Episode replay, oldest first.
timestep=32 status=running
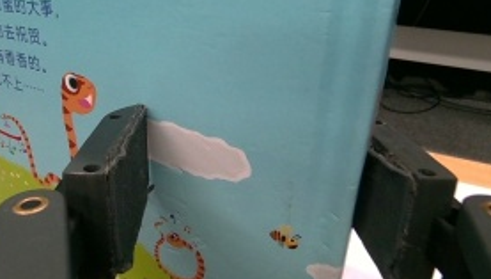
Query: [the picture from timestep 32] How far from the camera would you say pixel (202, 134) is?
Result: About 0.088 meters.
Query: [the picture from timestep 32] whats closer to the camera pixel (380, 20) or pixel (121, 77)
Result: Pixel (380, 20).
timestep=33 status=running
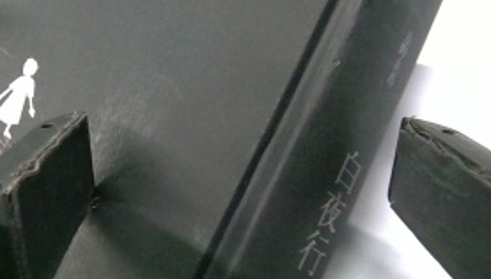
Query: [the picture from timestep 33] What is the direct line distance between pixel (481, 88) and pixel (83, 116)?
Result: About 0.135 meters.
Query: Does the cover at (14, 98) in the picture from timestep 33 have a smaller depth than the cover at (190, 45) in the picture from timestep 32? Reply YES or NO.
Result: NO.
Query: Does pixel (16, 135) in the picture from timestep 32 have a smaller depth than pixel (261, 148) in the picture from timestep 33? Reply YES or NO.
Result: NO.
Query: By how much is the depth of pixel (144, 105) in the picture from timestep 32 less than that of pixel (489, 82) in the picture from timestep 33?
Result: 0.050 meters.
